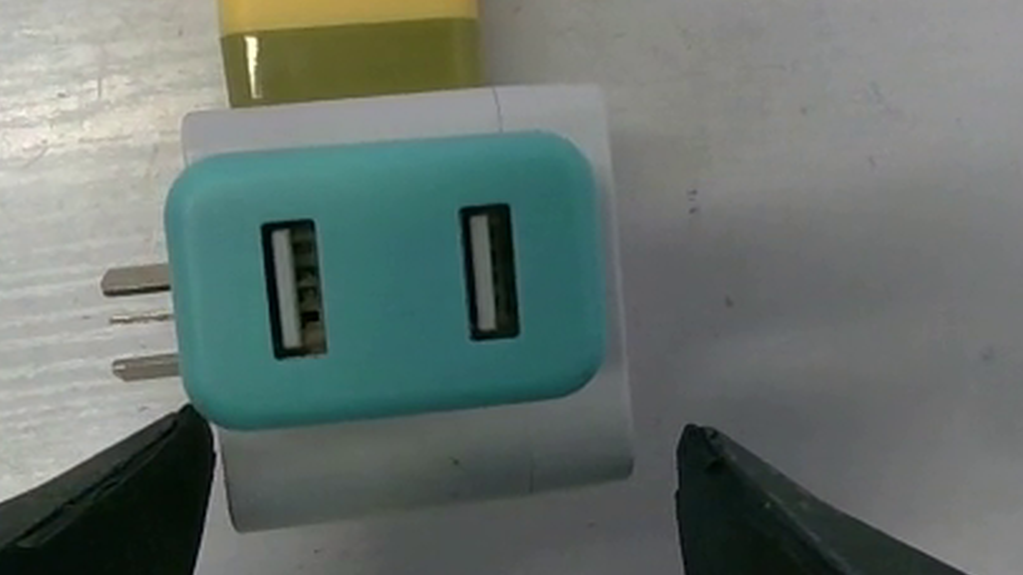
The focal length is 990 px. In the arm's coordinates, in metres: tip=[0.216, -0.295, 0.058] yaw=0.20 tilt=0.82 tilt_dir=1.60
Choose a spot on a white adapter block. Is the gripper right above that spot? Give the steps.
White adapter block: at (330, 470)
Going straight down, the gripper lands at: (442, 442)
Offset right in the picture ≈ -0.017 m
Offset up in the picture ≈ -0.002 m
Picture right, in the arm's axes = (cos(yaw), sin(yaw)) = (cos(0.20), sin(0.20)) = (0.980, 0.199)
Picture up, in the arm's axes = (-sin(yaw), cos(yaw)) = (-0.199, 0.980)
Move = offset right · picture right + offset up · picture up = -0.017 · (0.980, 0.199) + (-0.002) · (-0.199, 0.980) = (-0.016, -0.005) m
New position = tip + move = (0.216, -0.295) + (-0.016, -0.005) = (0.200, -0.300) m
Length of the move = √((-0.016)² + (-0.005)²) = 0.017 m
Lined up (within 0.02 m)? 0.017 < 0.02, so yes
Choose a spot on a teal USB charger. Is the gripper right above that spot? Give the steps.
Teal USB charger: at (380, 279)
Going straight down, the gripper lands at: (442, 442)
Offset right in the picture ≈ -0.012 m
Offset up in the picture ≈ 0.026 m
Picture right, in the arm's axes = (cos(yaw), sin(yaw)) = (cos(0.20), sin(0.20)) = (0.980, 0.199)
Picture up, in the arm's axes = (-sin(yaw), cos(yaw)) = (-0.199, 0.980)
Move = offset right · picture right + offset up · picture up = -0.012 · (0.980, 0.199) + 0.026 · (-0.199, 0.980) = (-0.017, 0.023) m
New position = tip + move = (0.216, -0.295) + (-0.017, 0.023) = (0.199, -0.272) m
Length of the move = √((-0.017)² + 0.023²) = 0.029 m
Lined up (within 0.02 m)? 0.029 ≥ 0.02, so no
